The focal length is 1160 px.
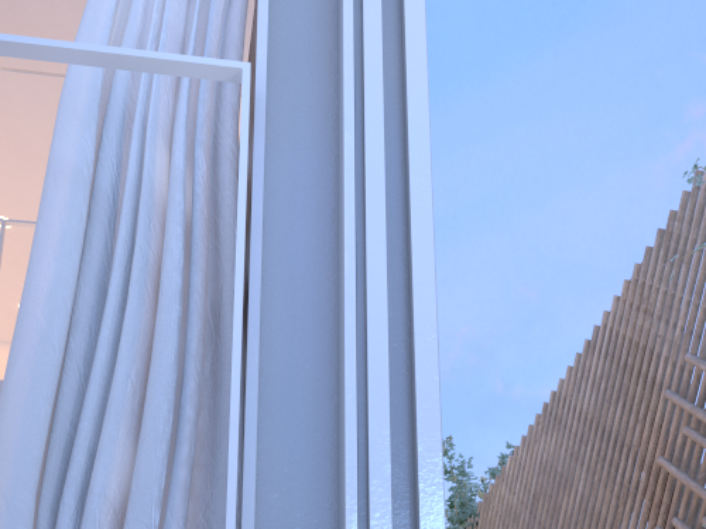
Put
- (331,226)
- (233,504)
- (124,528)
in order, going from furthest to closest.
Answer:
(331,226) → (124,528) → (233,504)

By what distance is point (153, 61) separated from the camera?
113 centimetres

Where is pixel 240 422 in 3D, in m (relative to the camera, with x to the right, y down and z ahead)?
(-0.11, 0.14, 1.10)

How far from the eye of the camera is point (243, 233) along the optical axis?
40.2 inches

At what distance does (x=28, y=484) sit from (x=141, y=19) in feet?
1.87

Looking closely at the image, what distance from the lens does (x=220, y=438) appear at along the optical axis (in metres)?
1.09

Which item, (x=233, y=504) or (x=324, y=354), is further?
(x=324, y=354)

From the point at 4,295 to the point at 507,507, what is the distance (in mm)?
2898

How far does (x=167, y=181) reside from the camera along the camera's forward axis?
1.25m

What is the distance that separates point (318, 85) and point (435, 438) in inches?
17.7

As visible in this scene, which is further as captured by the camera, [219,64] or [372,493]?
[219,64]

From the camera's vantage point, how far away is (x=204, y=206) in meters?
1.22

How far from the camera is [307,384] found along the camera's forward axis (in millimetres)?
1055

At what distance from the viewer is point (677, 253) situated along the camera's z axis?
4.58m

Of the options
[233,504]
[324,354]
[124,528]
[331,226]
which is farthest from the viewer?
[331,226]

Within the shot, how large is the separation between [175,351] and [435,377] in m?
0.25

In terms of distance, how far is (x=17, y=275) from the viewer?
442cm

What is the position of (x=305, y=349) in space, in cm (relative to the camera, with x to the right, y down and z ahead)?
(-4, 8, 108)

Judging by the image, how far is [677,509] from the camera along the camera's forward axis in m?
4.19

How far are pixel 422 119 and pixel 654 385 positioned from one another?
11.9ft

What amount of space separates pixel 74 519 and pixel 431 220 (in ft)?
1.34

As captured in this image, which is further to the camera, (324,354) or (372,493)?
(324,354)

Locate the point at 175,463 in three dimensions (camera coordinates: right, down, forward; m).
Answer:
(-0.16, 0.17, 1.04)
